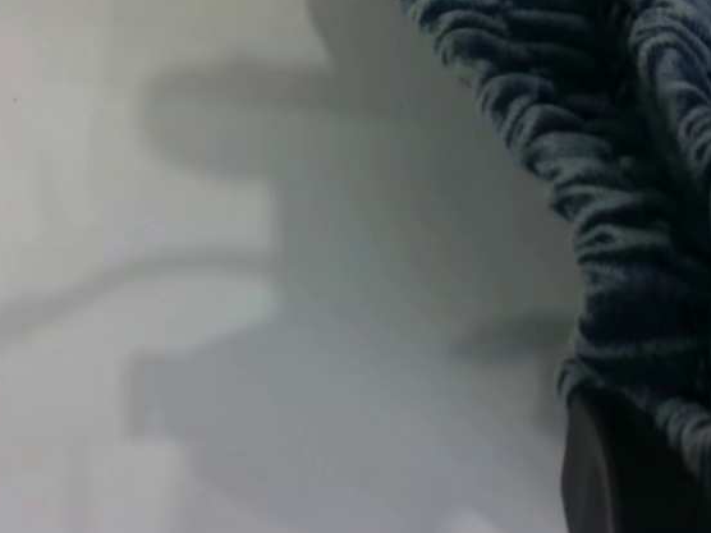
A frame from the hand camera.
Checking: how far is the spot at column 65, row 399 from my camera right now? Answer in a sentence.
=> The scene depth at the spot at column 65, row 399 is 18.7 centimeters.
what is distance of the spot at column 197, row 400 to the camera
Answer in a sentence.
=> The z-distance from the camera to the spot at column 197, row 400 is 19.2 centimeters.
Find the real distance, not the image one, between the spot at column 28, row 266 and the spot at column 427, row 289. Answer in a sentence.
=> The actual distance between the spot at column 28, row 266 and the spot at column 427, row 289 is close to 9.6 centimeters.
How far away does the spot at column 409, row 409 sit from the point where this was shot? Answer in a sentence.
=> The spot at column 409, row 409 is at a depth of 19.8 centimeters.
